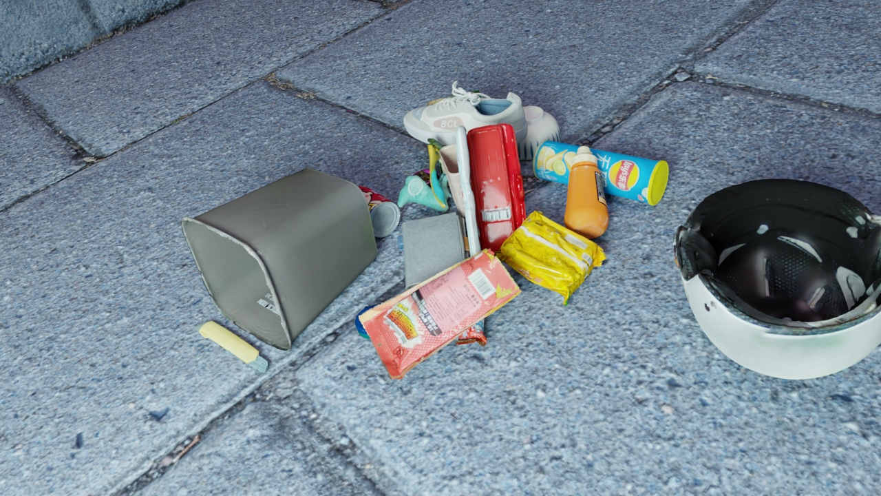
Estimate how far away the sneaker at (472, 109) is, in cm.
113.3
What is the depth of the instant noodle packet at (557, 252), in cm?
90.8
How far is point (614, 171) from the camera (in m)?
1.00
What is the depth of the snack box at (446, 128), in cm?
122.4
